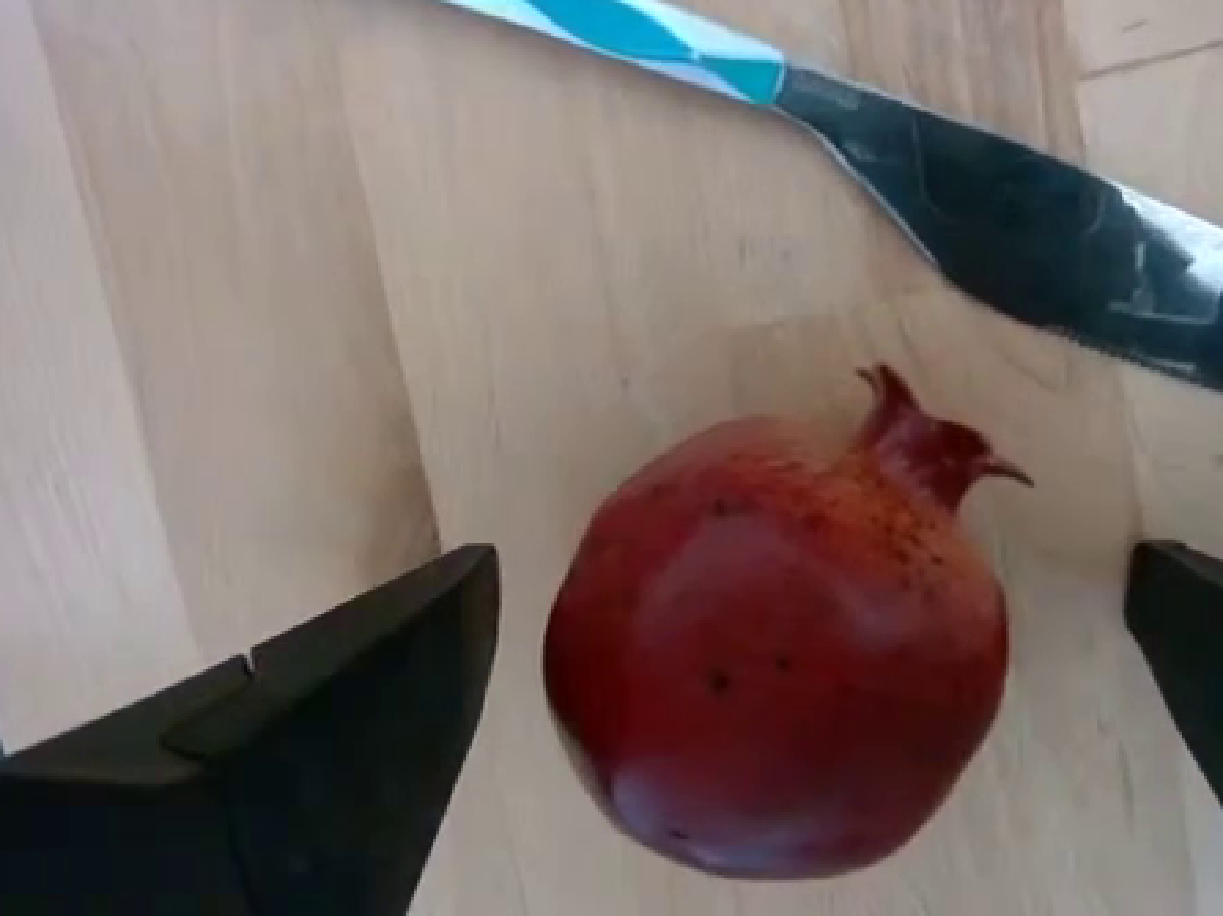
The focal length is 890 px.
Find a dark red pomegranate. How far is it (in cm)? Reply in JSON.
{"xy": [777, 632], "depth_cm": 7.8}
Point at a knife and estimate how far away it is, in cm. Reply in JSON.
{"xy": [1065, 248], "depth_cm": 9.7}
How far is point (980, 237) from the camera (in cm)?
9.8
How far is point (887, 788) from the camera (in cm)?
7.9
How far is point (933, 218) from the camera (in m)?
0.099
